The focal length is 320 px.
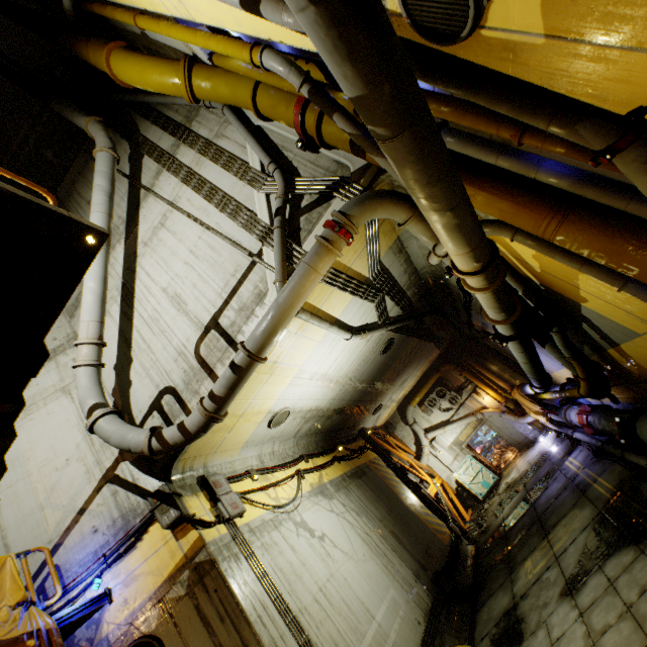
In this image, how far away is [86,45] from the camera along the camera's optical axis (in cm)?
894

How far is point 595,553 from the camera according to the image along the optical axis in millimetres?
6387

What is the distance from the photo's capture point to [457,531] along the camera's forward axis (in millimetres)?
14539

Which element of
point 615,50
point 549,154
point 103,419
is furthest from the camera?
point 103,419

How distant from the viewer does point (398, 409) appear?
2281 centimetres

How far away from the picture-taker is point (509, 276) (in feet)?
20.4

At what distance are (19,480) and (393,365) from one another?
13322 mm

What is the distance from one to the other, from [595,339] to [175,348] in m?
9.70

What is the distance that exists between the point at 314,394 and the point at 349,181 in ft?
22.5

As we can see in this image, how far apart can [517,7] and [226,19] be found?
5.00 meters

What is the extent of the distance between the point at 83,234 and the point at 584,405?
1388 cm

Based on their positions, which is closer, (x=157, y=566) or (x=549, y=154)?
(x=549, y=154)

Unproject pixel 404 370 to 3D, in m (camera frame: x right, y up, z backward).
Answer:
(4.50, -2.60, -17.89)

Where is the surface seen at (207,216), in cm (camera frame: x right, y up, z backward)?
(-301, 277, -841)

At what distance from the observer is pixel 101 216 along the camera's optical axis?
8523 millimetres

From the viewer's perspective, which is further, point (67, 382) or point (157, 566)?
point (67, 382)

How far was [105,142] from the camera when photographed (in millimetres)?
9188

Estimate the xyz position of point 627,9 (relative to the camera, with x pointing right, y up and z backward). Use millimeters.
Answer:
(1924, 1988, -2049)

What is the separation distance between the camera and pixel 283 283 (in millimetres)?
6461

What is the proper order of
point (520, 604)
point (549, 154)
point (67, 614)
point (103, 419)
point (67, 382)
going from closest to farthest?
point (549, 154) → point (67, 614) → point (103, 419) → point (520, 604) → point (67, 382)

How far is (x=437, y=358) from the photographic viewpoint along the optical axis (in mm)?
22391

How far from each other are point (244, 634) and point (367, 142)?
861 cm

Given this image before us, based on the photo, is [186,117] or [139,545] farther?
[186,117]
